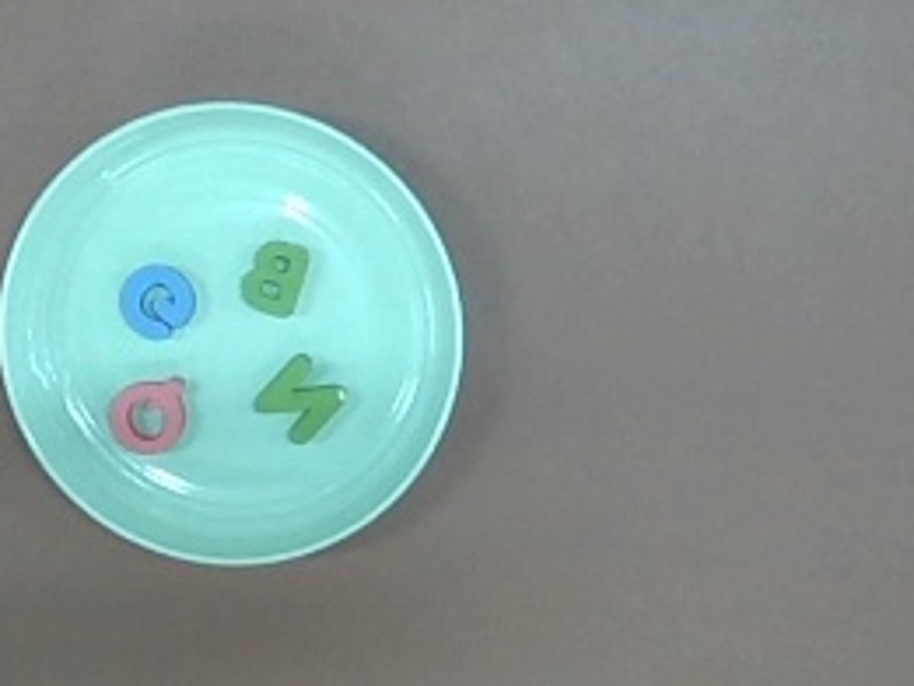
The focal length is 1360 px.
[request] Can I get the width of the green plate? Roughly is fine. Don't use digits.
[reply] twenty centimetres
